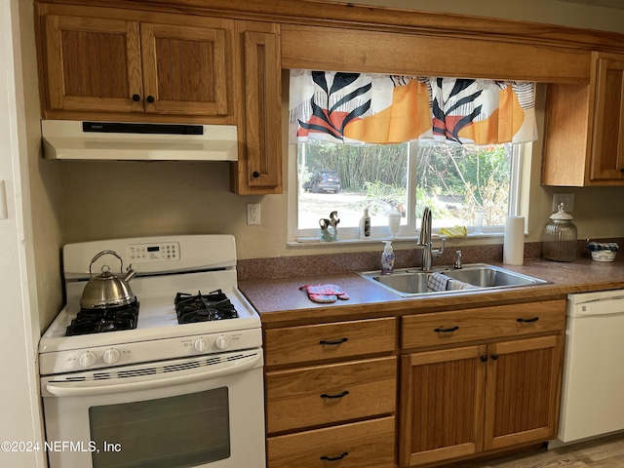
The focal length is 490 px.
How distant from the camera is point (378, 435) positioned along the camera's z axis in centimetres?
209

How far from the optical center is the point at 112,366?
1.64m

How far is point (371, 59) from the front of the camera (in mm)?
2234

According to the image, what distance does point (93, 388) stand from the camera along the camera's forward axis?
1.59 m

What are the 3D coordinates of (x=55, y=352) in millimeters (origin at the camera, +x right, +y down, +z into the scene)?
(-843, 388, 1593)

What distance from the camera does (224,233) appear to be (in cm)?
241

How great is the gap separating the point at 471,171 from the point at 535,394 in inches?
50.2

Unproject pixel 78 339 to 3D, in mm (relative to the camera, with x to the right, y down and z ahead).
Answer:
(-779, 353, 1620)

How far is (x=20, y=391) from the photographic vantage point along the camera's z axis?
1548 mm

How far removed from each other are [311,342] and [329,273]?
2.21 ft

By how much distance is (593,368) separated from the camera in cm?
237

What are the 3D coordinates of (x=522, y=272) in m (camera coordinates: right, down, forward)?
(1.11, 0.20, 2.58)

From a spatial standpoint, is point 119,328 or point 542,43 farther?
point 542,43

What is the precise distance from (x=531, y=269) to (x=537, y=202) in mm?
527

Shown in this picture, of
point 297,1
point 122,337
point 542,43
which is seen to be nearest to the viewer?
point 122,337

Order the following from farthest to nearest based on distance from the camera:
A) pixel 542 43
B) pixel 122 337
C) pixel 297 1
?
1. pixel 542 43
2. pixel 297 1
3. pixel 122 337

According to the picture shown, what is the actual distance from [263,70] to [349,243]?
1007 mm

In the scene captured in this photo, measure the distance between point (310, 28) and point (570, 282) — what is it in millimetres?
1696

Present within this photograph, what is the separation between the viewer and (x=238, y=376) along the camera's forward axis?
1.81 m

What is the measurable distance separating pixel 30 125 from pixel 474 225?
7.61ft

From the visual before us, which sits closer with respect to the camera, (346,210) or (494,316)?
(494,316)

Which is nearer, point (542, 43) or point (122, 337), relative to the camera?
point (122, 337)

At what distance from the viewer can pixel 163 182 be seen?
2301 mm
